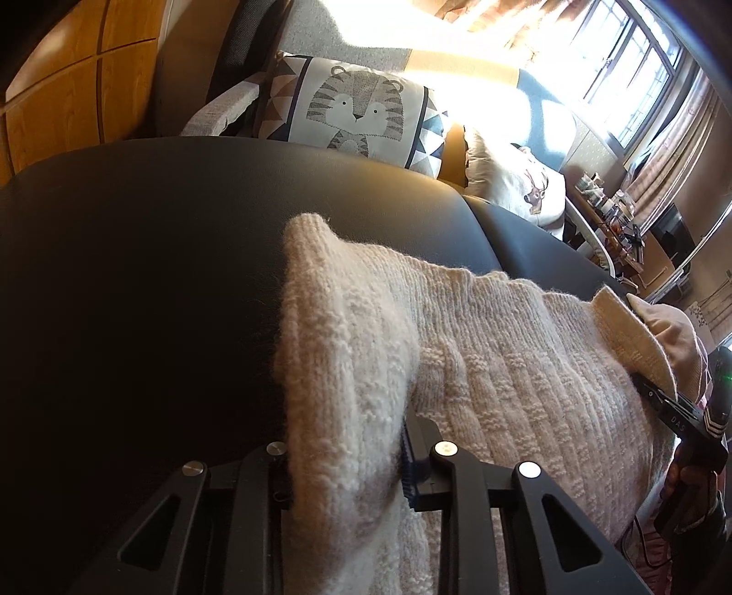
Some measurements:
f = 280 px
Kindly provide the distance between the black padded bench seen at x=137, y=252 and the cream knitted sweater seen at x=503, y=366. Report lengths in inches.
10.4 inches
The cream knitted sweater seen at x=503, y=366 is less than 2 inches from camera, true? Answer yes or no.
no
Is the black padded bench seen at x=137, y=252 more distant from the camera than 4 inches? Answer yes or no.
yes
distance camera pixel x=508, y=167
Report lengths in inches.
26.7 inches
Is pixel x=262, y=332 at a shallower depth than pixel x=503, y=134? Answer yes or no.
yes
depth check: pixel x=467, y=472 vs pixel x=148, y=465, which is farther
pixel x=148, y=465
